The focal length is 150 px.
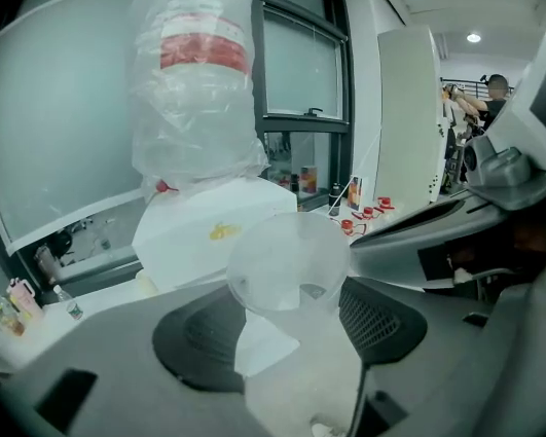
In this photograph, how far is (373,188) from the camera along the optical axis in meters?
1.130

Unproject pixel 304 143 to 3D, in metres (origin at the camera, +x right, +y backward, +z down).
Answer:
(0.314, -1.443, -0.765)

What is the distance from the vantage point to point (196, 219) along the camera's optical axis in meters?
0.227

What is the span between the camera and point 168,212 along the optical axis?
0.802 ft

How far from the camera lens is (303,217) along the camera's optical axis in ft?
0.328

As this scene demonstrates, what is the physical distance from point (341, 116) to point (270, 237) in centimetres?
141.4

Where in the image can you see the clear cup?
(287, 262)

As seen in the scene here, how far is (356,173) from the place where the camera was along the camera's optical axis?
44.09 inches

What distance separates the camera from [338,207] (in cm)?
108.0

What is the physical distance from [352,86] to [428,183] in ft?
3.241

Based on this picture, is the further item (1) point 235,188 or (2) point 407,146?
(2) point 407,146

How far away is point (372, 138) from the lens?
990 millimetres

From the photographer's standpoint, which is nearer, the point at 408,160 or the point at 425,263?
the point at 425,263

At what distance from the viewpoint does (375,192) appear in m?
1.135

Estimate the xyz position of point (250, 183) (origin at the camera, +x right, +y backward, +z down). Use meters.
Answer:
(-0.051, -0.342, -0.078)

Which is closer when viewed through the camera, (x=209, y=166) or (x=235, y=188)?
(x=209, y=166)

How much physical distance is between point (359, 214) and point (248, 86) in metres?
0.934

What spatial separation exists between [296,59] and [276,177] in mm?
972
